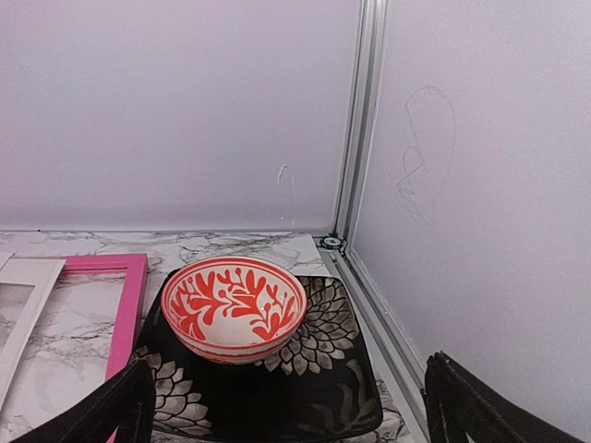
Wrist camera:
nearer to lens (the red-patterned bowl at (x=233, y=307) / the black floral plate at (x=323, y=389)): black floral plate
